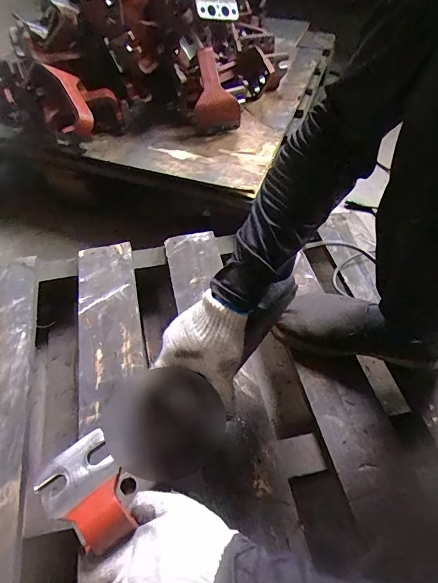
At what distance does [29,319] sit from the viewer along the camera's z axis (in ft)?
2.054

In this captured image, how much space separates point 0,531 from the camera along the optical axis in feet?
1.458

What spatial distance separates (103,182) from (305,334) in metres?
0.573

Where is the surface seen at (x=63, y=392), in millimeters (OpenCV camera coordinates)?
(-269, 174, 648)

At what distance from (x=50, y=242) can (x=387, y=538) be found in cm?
89.1

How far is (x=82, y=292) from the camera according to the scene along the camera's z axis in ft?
2.167

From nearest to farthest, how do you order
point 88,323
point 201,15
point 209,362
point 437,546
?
point 209,362
point 437,546
point 88,323
point 201,15

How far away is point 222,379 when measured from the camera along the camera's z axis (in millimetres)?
407

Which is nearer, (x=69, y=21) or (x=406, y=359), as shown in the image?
(x=406, y=359)

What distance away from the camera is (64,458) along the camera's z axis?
1.099ft

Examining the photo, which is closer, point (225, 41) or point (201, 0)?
point (201, 0)

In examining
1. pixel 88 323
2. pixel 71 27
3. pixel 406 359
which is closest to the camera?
pixel 406 359

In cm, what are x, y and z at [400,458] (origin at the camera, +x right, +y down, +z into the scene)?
(24.8, 22.8, 51.0)

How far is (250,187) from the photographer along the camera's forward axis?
73.6 cm

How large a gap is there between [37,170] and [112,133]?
0.198 m

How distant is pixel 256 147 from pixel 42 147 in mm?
459

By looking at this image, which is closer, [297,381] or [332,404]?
[332,404]

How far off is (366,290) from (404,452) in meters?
0.265

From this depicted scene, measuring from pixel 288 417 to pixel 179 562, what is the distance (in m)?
0.379

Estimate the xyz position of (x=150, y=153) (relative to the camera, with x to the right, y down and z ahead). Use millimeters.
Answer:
(-148, -298, 803)

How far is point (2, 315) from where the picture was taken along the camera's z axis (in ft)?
2.063

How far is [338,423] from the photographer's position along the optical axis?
538 mm

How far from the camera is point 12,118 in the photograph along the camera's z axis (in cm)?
88.8
